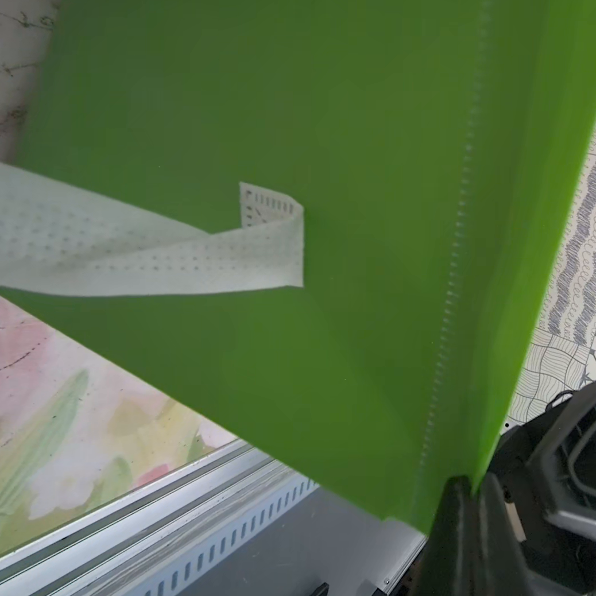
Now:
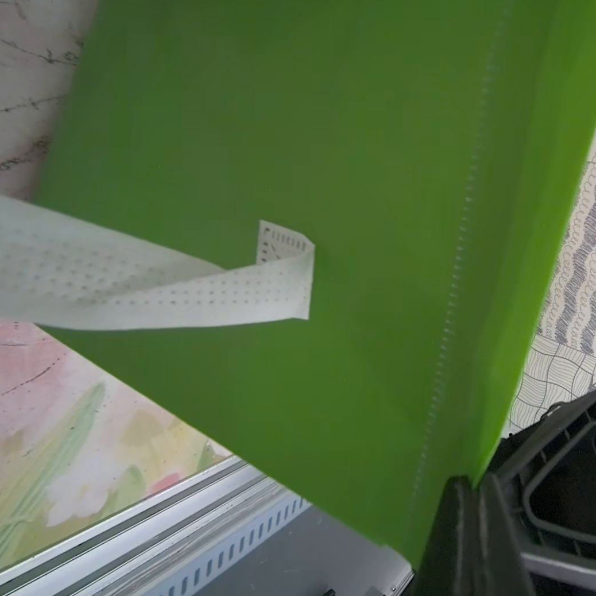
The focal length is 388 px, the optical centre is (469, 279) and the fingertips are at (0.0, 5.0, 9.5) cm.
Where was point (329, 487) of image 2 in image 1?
[331, 461]
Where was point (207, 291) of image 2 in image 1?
[190, 257]
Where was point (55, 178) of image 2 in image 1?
[30, 148]
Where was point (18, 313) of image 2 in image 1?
out of view
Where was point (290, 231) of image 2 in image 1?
[274, 192]
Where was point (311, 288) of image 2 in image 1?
[303, 253]
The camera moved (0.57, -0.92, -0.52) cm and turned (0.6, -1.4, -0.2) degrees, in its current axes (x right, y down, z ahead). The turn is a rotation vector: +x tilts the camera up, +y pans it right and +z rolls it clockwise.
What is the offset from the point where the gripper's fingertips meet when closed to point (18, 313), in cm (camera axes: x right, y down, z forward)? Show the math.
Match in image 1: out of view, so can't triangulate
Depth ≈ 8.3 cm
Right of the camera = (x − centre x) × depth / focal length = (18 − 469) × 8.3 / 388 = -9.6 cm
Down from the camera = (y − centre y) × depth / focal length = (313 − 279) × 8.3 / 388 = 0.7 cm
From the fingertips = (right, down, depth) − fingertips = (-9.6, 0.7, 8.3) − (0.0, 5.0, 9.5) = (-9.6, -4.3, -1.2) cm
Between the fingers? no
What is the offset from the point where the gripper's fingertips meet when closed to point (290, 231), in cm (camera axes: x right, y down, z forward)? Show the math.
Match in image 1: (274, 192)
Lens distortion: small
With the camera's turn undone = (274, 192) rotated by (-0.6, 1.4, 0.2) degrees = (286, 197)
Disparity in y = 197 − 231 = -34 px
Pixels from centre = 197 − 279 = -82 px
Depth = (focal length × move down − pixels from centre × move ahead) / disparity = (388 × (-0.92) − (-82) × (-0.52)) / (-34) = (-356.96 − 42.64) / (-34) = -399.6 / (-34) = 11.8 cm
Right of the camera = (x − centre x) × depth / focal length = (290 − 469) × 11.8 / 388 = -5.4 cm
Down from the camera = (y − centre y) × depth / focal length = (231 − 279) × 11.8 / 388 = -1.5 cm
From the fingertips = (right, down, depth) − fingertips = (-5.4, -1.5, 11.8) − (0.0, 5.0, 9.5) = (-5.4, -6.5, 2.3) cm
Between the fingers? no
